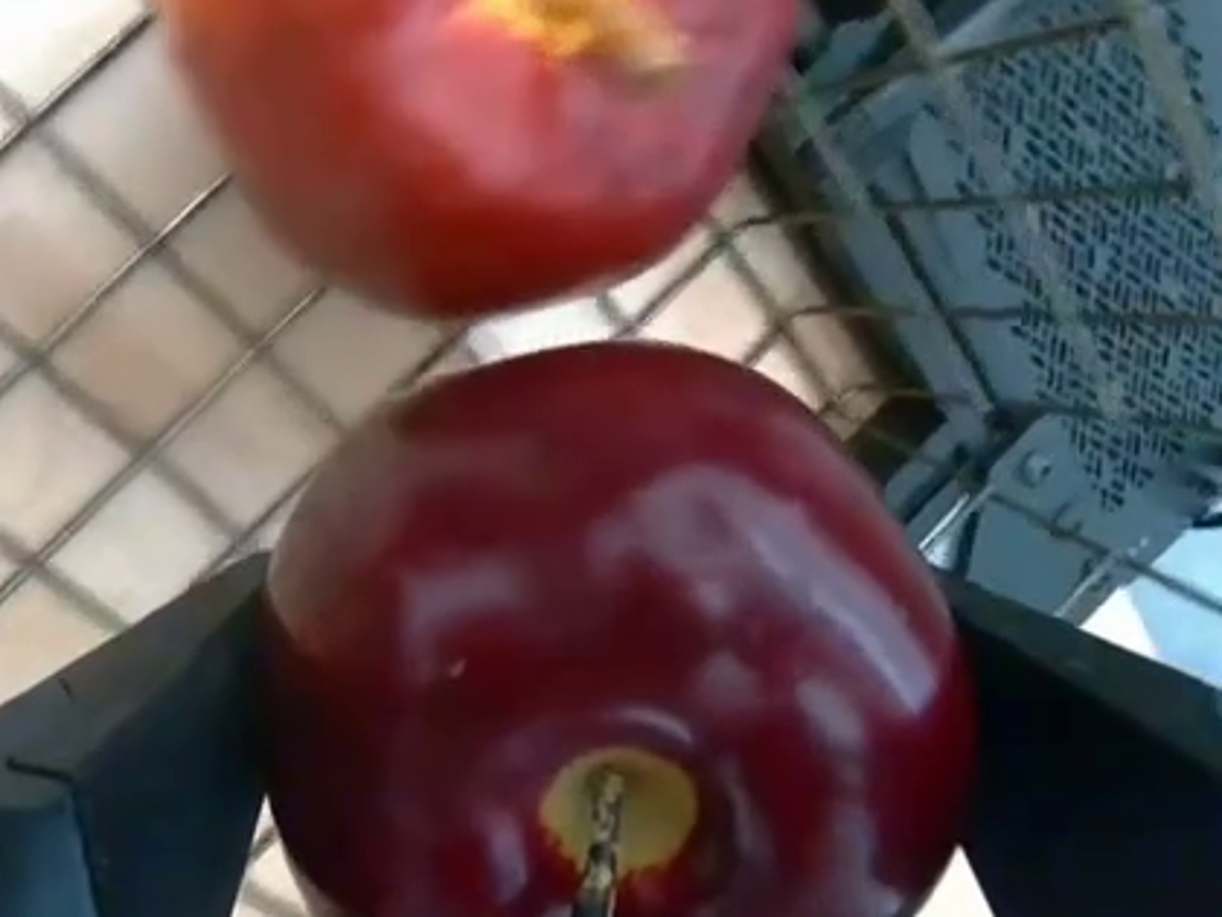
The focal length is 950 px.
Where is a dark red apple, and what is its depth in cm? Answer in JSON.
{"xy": [603, 586], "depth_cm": 7.3}
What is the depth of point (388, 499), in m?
0.080
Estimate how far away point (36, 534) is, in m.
0.168
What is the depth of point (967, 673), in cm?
8.3
